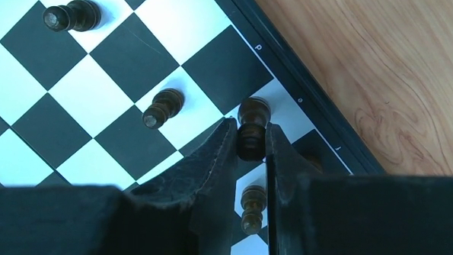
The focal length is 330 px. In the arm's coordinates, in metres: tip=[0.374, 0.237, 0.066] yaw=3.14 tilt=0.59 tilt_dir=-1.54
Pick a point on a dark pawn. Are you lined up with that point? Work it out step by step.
Dark pawn: pixel (76, 17)
Spot straight below the gripper: (251, 127)
Gap right in the picture ~ -0.081 m
Gap up in the picture ~ 0.050 m
Picture right, in the arm's axes = (cos(yaw), sin(yaw)) = (cos(3.14), sin(3.14)) = (-1.000, 0.002)
Picture up, in the arm's axes = (-sin(yaw), cos(yaw)) = (-0.002, -1.000)
Move = gap right * picture right + gap up * picture up = -0.081 * (-1.000, 0.002) + 0.050 * (-0.002, -1.000) = (0.081, -0.050) m
Target = tip + move = (0.374, 0.237) + (0.081, -0.050) = (0.455, 0.187) m
Length of the move = sqrt(0.081**2 + (-0.050)**2) = 0.095 m
Lined up (within 0.02 m)? 0.095 >= 0.02, so no
